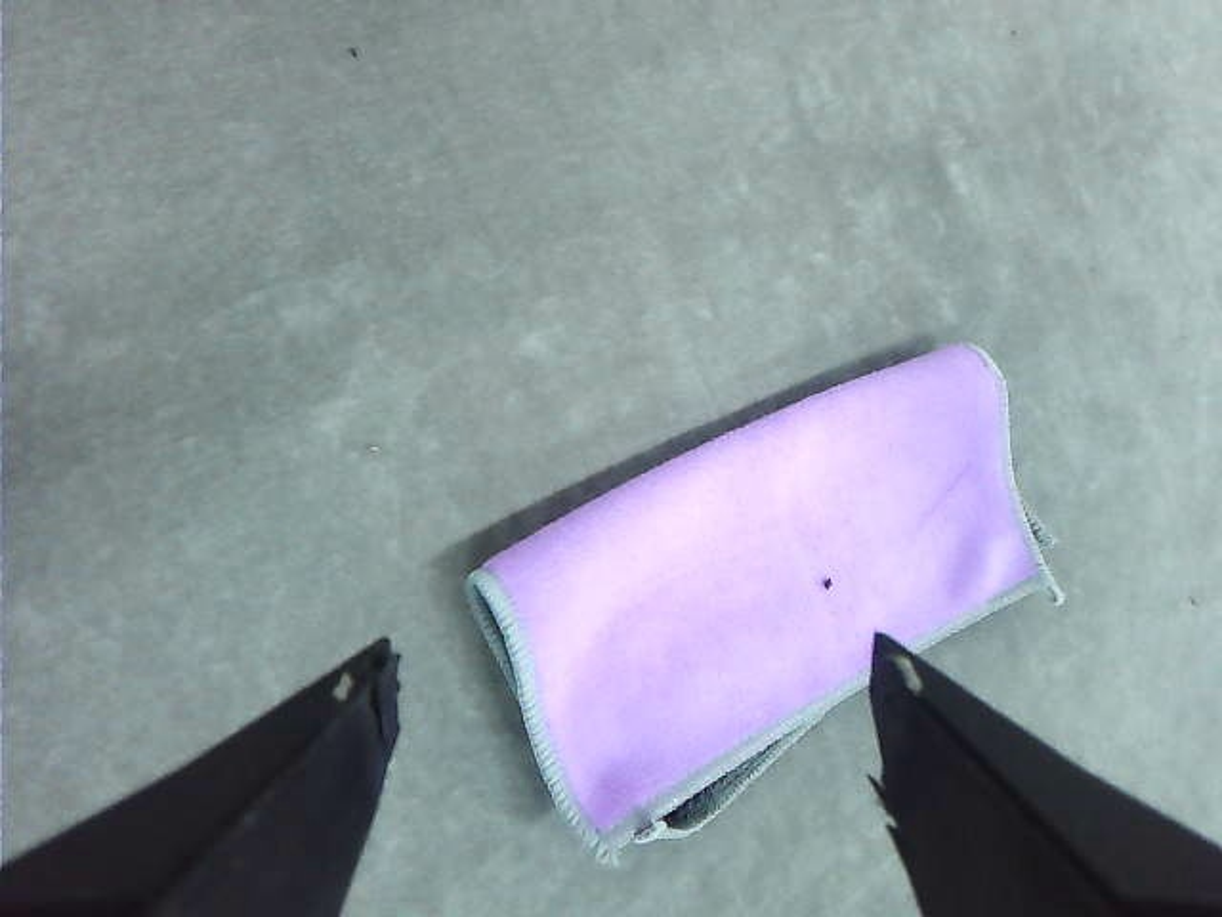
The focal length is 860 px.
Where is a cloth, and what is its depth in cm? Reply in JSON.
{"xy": [676, 629], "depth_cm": 30.4}
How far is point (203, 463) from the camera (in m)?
0.25
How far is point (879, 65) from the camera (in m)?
0.42
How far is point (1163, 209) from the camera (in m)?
0.52
